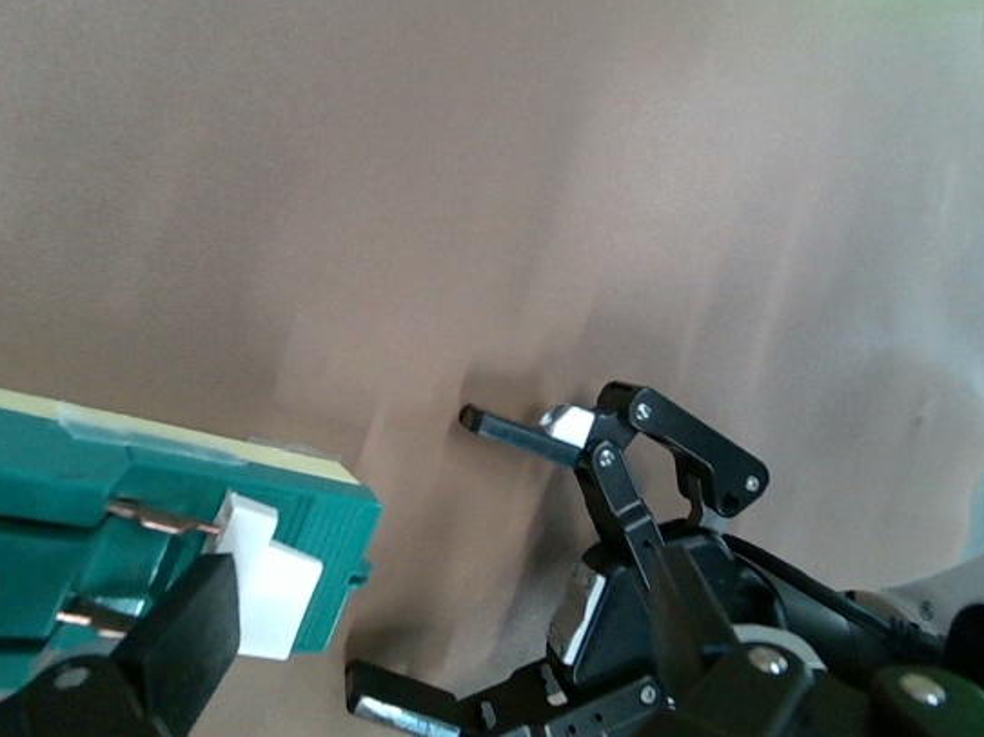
Q: lateral offset of the switch near [273, 585] from the end effector's fingertips. Give it in cm.
3.9 left
Please report the distance between the lens and the switch near [273, 585]. Give it in cm.
16.0
